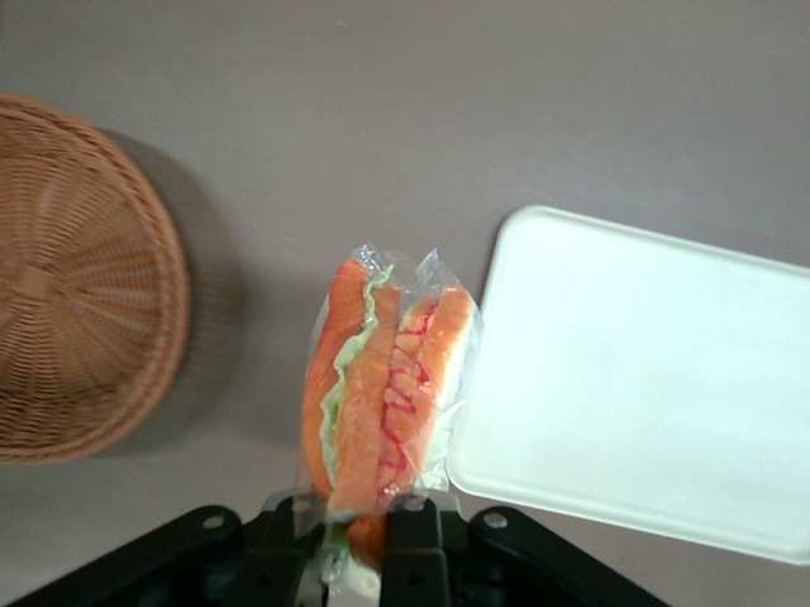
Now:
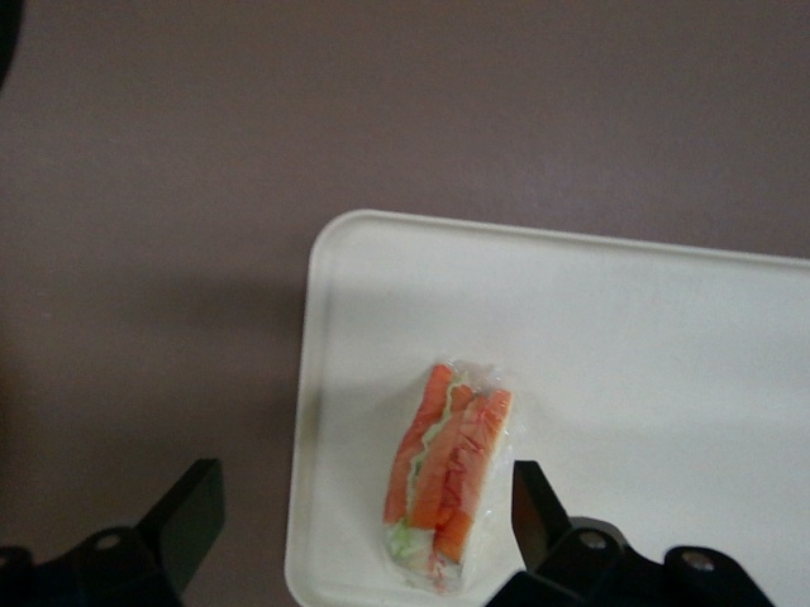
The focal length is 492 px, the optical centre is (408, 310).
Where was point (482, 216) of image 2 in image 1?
[621, 220]
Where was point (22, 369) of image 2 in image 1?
[265, 293]
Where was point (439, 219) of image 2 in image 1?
[594, 219]
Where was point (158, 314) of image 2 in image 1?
hidden
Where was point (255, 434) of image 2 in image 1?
hidden
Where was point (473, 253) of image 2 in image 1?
[612, 245]
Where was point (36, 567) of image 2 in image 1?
on the gripper
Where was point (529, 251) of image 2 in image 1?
[650, 248]
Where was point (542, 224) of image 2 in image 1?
[661, 231]
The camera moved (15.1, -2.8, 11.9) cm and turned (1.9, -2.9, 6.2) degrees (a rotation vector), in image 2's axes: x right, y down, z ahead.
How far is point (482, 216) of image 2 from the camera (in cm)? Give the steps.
Match in image 1: (621, 220)
Lens distortion: small
Without the rotation = (621, 220) rotated by (-1.9, 2.9, -6.2) degrees = (639, 211)
Parallax in x = 639 − 482 = 157 px
Pixels from centre = 639 − 408 = 231 px
Depth = (focal length × move right − pixels from centre × move ahead) / parallax = (492 × 15.1 − 231 × 11.9) / 157 = (7429.2 − 2748.9) / 157 = 4680.3 / 157 = 29.8 cm
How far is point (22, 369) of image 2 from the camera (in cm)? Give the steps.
Match in image 1: (265, 293)
Lens distortion: small
Without the rotation = (265, 293) rotated by (-1.9, 2.9, -6.2) degrees = (291, 323)
Parallax in x = 291 − 22 = 269 px
Pixels from centre = 291 − 408 = -117 px
Depth = (focal length × move right − pixels from centre × move ahead) / parallax = (492 × 15.1 − (-117) × 11.9) / 269 = (7429.2 − (-1392.3)) / 269 = 8821.5 / 269 = 32.8 cm
